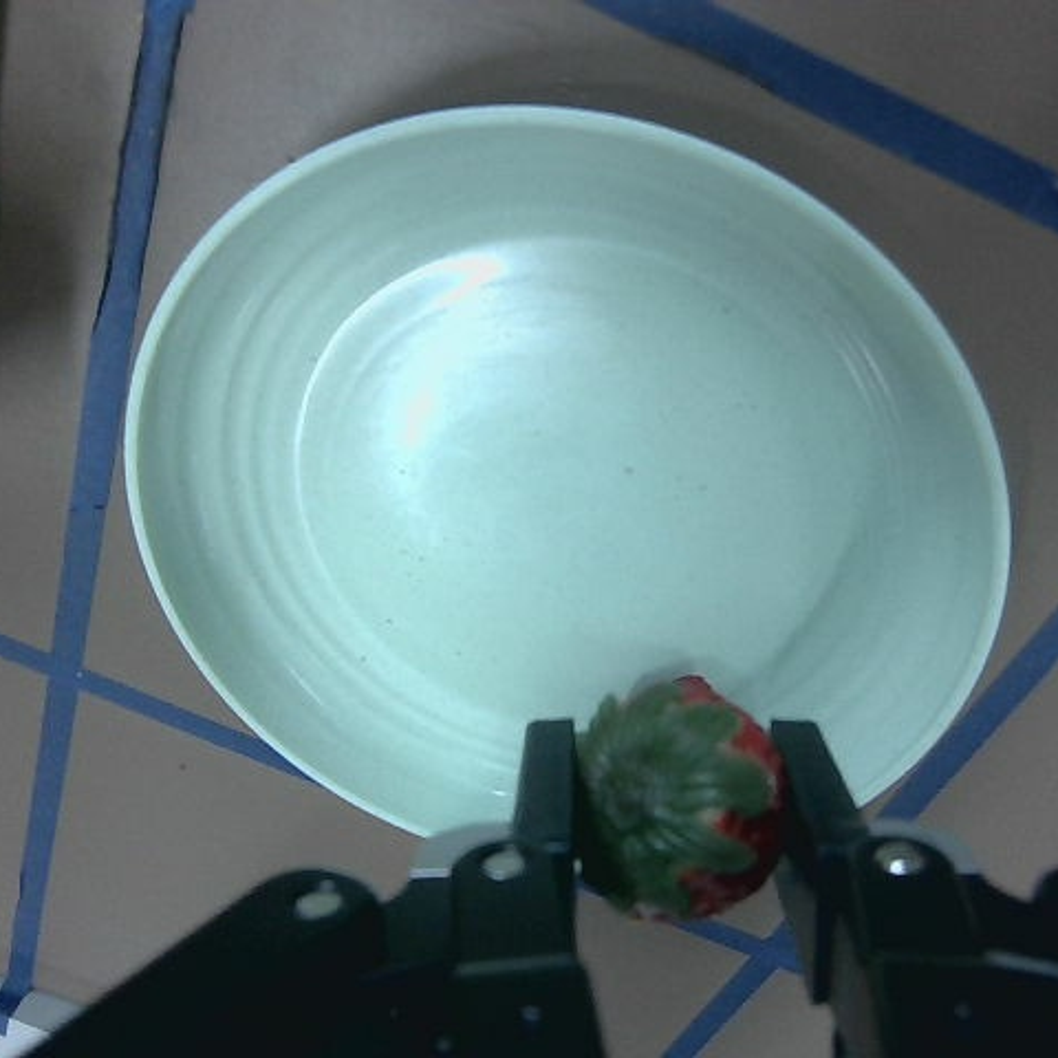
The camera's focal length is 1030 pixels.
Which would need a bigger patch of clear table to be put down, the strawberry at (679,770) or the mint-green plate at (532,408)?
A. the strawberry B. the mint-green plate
B.
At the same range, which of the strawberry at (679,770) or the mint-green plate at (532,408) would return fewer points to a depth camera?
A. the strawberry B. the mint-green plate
A.
